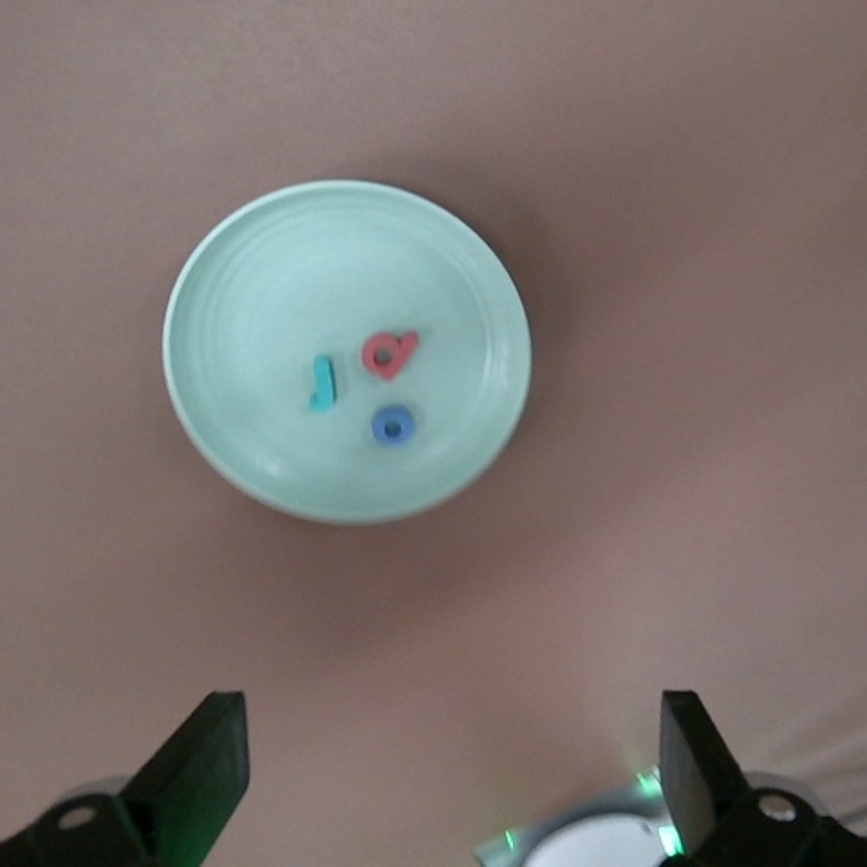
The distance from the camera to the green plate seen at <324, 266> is 0.38 meters.
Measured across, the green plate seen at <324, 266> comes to 0.20 meters.
